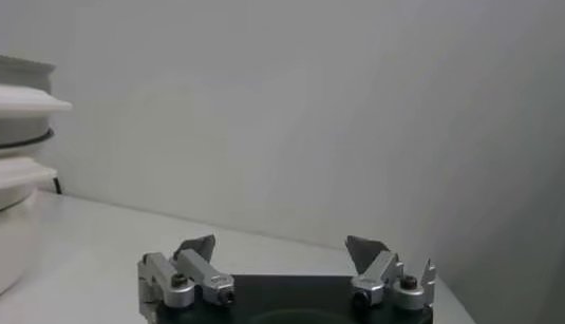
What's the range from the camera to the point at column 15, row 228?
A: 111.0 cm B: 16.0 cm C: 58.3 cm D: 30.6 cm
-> D: 30.6 cm
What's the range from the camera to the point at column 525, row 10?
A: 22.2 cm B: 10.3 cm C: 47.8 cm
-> C: 47.8 cm
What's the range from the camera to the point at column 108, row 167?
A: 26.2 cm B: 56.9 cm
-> B: 56.9 cm
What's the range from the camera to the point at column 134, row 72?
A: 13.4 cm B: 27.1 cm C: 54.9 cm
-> C: 54.9 cm
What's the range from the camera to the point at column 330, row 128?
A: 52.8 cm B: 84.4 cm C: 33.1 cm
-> A: 52.8 cm
